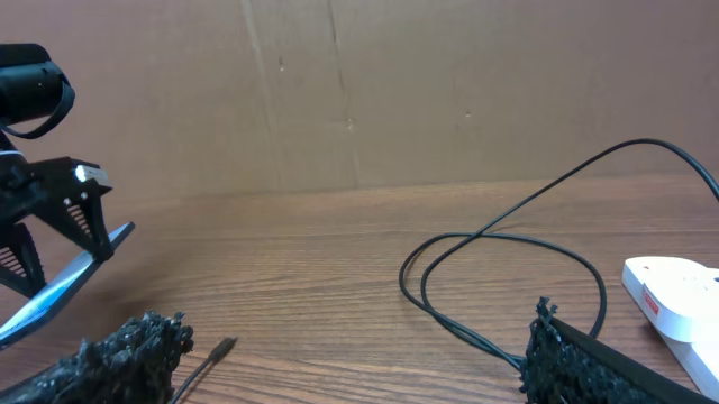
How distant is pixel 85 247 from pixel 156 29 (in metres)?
0.467

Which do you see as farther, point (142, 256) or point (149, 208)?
point (149, 208)

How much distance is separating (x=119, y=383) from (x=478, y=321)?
0.320m

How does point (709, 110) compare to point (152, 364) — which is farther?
point (709, 110)

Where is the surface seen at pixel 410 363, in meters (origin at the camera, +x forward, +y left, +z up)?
(0.309, -0.046, -0.138)

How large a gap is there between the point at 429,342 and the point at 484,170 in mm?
362

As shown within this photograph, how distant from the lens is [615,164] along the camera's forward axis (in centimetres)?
55.6

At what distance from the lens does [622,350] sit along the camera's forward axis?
0.286m

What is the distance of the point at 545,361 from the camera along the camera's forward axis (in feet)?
0.288

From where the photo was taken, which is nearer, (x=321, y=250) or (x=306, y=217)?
(x=321, y=250)

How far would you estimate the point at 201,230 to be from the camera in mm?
610

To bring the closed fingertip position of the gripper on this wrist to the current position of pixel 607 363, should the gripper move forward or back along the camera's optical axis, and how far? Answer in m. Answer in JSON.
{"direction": "back", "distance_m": 0.027}

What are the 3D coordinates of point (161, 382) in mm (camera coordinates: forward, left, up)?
(87, 47, -44)

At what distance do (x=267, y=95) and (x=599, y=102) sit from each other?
20.50 inches

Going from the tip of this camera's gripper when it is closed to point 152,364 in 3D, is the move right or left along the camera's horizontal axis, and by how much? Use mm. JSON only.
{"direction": "left", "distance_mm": 47}

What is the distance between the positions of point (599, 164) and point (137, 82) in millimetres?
816

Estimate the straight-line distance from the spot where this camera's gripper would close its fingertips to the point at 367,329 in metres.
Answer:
0.271

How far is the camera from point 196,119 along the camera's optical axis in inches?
27.01

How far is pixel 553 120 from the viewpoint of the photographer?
1.800 feet

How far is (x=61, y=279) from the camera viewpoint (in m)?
0.320

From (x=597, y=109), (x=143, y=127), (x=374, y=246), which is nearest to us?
(x=374, y=246)

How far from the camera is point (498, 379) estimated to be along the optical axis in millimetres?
282

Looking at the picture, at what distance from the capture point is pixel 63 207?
312 millimetres

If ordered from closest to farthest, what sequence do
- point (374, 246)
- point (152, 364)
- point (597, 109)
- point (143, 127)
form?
point (152, 364) → point (374, 246) → point (597, 109) → point (143, 127)

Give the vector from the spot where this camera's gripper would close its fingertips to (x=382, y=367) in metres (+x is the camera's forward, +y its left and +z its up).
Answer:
(0.215, -0.023, -0.108)

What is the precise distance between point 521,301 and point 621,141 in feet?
1.164

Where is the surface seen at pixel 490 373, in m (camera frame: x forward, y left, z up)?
(0.288, -0.107, -0.138)
